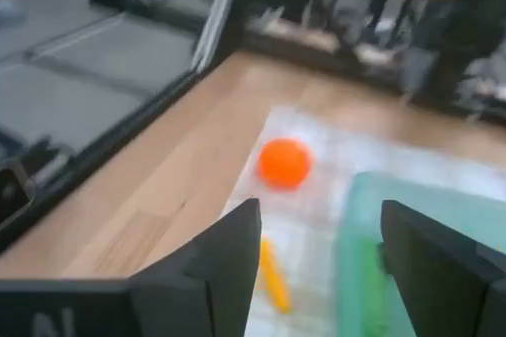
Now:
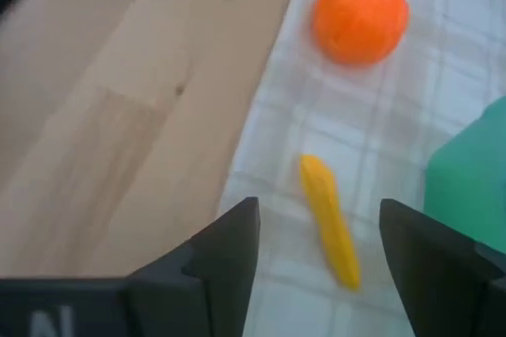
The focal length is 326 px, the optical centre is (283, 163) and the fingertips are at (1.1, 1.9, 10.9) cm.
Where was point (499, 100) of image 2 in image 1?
[352, 189]
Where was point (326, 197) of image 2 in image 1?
[267, 258]
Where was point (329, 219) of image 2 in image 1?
[269, 271]
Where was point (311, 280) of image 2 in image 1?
[260, 311]
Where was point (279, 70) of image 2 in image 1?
[240, 191]
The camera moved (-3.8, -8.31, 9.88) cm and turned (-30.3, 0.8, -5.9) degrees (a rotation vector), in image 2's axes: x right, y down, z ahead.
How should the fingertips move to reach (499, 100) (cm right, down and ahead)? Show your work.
Same point in image 1: (352, 189)
Lens distortion: small
With the camera's turn undone = (352, 189) rotated by (30.3, -0.8, 5.9) degrees = (360, 14)
Disparity in x = 360 - 499 = -139 px
Pixels from centre = 360 - 283 = 77 px
Depth = (focal length × move right - pixels from centre × move ahead) / disparity = (326 × (-3.8) - 77 × 9.88) / (-139) = (-1238.8 - 760.76) / (-139) = -1999.56 / (-139) = 14.4 cm
Right of the camera ≈ 9.7 cm
Down from the camera ≈ -2.8 cm
Offset = (right, down, depth) - fingertips = (9.7, -2.8, 14.4) - (1.1, 1.9, 10.9) = (8.6, -4.7, 3.5) cm
Would closing now pinch that exact spot? no
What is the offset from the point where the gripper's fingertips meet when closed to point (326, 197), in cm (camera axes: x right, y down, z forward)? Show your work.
Same point in image 1: (267, 258)
Lens distortion: small
With the camera's turn undone = (267, 258) rotated by (30.3, -0.8, 5.9) degrees = (262, 79)
Disparity in y = 79 - 197 = -118 px
Pixels from centre = 79 - 163 = -84 px
Depth = (focal length × move down - pixels from centre × move ahead) / disparity = (326 × (-8.31) - (-84) × 9.88) / (-118) = (-2709.06 - (-829.92)) / (-118) = -1879.14 / (-118) = 15.9 cm
Right of the camera = (x - centre x) × depth / focal length = (326 - 283) × 15.9 / 326 = 2.1 cm
Down from the camera = (y - centre y) × depth / focal length = (197 - 163) × 15.9 / 326 = 1.7 cm
Offset = (right, down, depth) - fingertips = (2.1, 1.7, 15.9) - (1.1, 1.9, 10.9) = (1.0, -0.2, 5.0) cm
Would closing now pinch that exact spot? no
